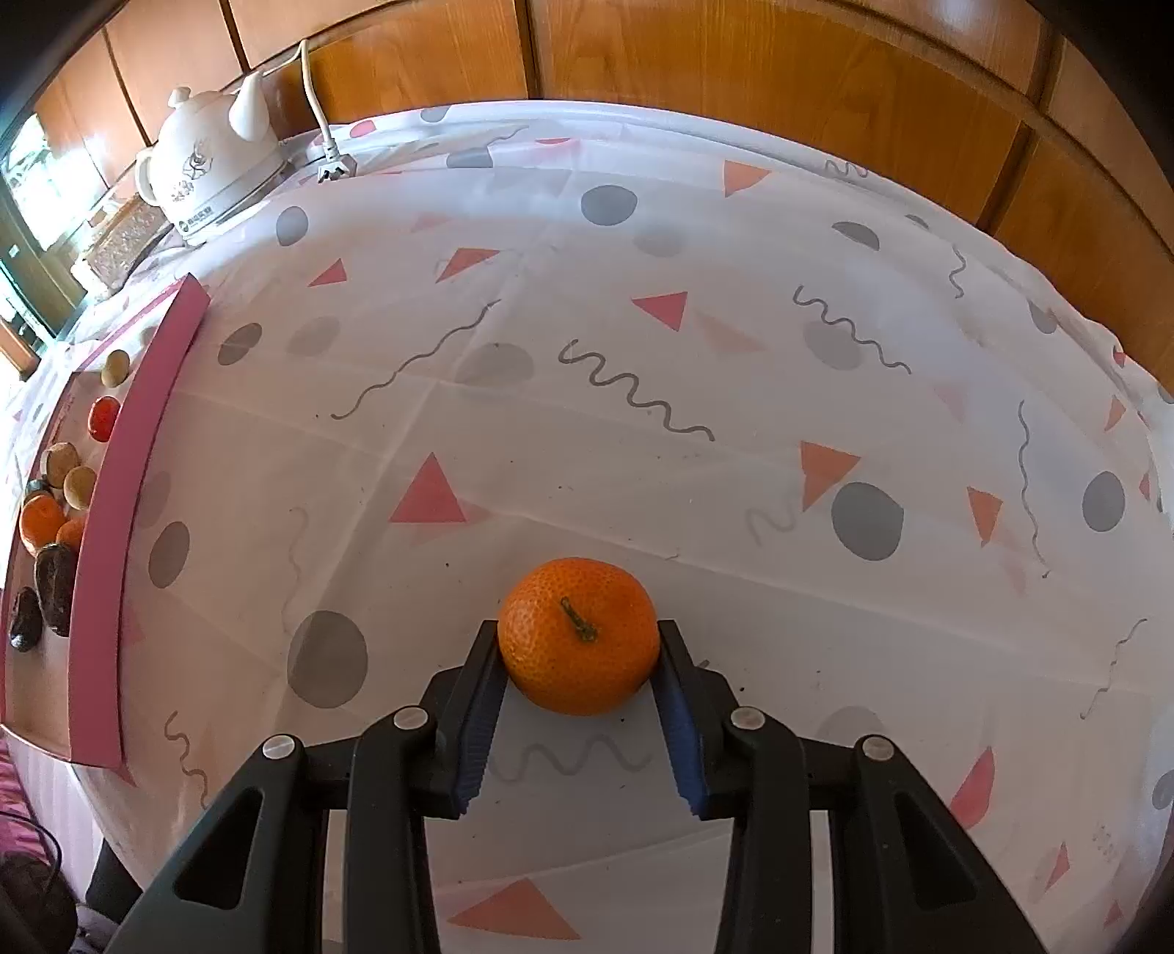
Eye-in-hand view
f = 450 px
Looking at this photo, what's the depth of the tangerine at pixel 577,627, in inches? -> 3.7 in.
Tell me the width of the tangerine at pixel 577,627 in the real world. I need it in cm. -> 3.6 cm.
